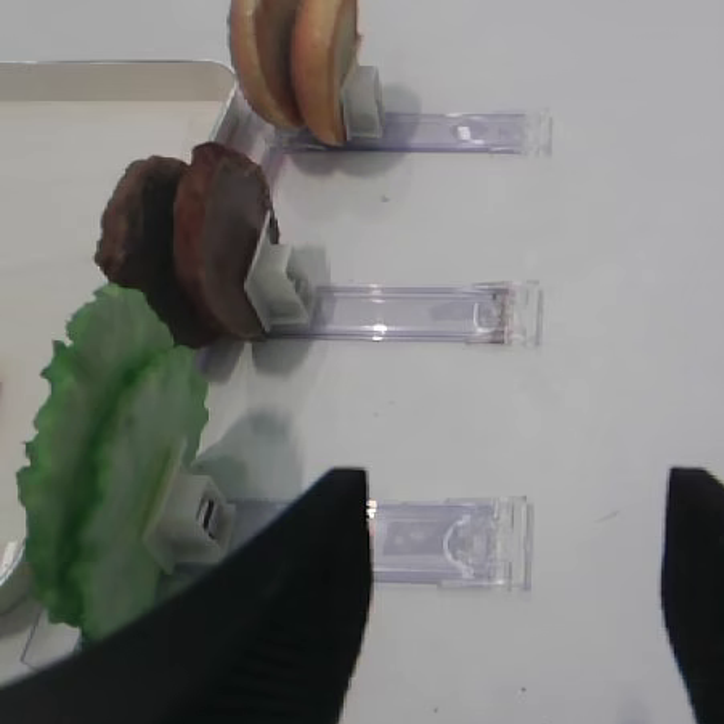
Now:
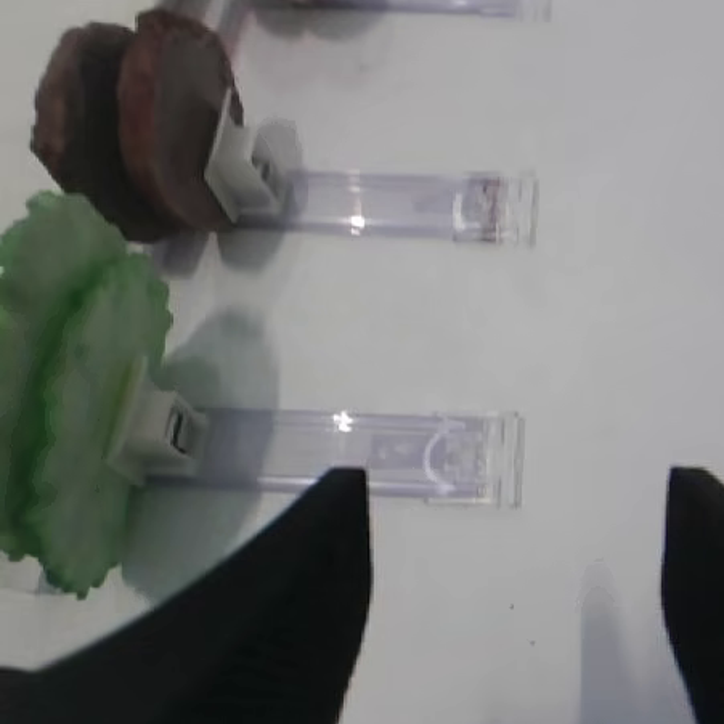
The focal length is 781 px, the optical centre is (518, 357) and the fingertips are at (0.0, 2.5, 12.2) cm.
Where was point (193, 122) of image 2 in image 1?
[236, 238]
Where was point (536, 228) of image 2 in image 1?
[542, 330]
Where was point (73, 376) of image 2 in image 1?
[122, 443]
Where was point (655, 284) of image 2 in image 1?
[654, 378]
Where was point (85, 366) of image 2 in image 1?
[133, 437]
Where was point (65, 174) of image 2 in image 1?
[123, 280]
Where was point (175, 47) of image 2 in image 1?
[224, 174]
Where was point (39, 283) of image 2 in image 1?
[101, 359]
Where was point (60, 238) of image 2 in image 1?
[120, 324]
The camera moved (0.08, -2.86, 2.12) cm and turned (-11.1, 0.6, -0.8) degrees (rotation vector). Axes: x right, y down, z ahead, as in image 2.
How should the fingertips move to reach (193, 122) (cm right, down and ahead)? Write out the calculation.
Same point in image 1: (236, 238)
Lens distortion: small
Corrected for the turn = (236, 238) rotated by (11.1, -0.6, 0.8) degrees = (215, 71)
Shift in y = 71 - 122 = -51 px
Pixels from centre = 71 - 357 = -286 px
Depth = (focal length * move down - pixels from centre * move ahead) / shift = (781 * (-2.86) - (-286) * 2.12) / (-51) = (-2233.66 - (-606.32)) / (-51) = -1627.34 / (-51) = 31.9 cm
Right of the camera ~ -13.1 cm
Down from the camera ~ -9.5 cm
From the fingertips = (right, down, depth) - fingertips = (-13.1, -9.5, 31.9) - (0.0, 2.5, 12.2) = (-13.1, -12.0, 19.7) cm
Is that point where the fingertips would close? no
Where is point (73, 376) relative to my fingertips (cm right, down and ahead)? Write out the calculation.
Same point in image 1: (122, 443)
Lens distortion: small
Corrected for the turn = (122, 443) rotated by (11.1, -0.6, 0.8) degrees = (112, 286)
Shift in y = 286 - 376 = -90 px
Pixels from centre = 286 - 357 = -71 px
Depth = (focal length * move down - pixels from centre * move ahead) / shift = (781 * (-2.86) - (-71) * 2.12) / (-90) = (-2233.66 - (-150.52)) / (-90) = -2083.14 / (-90) = 23.1 cm
Right of the camera ~ -13.0 cm
Down from the camera ~ 0.6 cm
From the fingertips = (right, down, depth) - fingertips = (-13.0, 0.6, 23.1) - (0.0, 2.5, 12.2) = (-13.0, -1.9, 10.9) cm
Is that point where the fingertips would close? no
